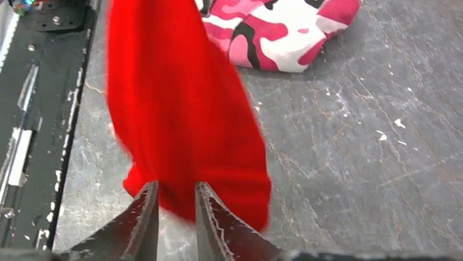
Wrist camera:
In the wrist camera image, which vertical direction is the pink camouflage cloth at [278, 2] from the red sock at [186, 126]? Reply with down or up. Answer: Up
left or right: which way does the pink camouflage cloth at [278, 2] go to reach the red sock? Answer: Left
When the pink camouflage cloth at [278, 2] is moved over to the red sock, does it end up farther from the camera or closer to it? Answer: Closer
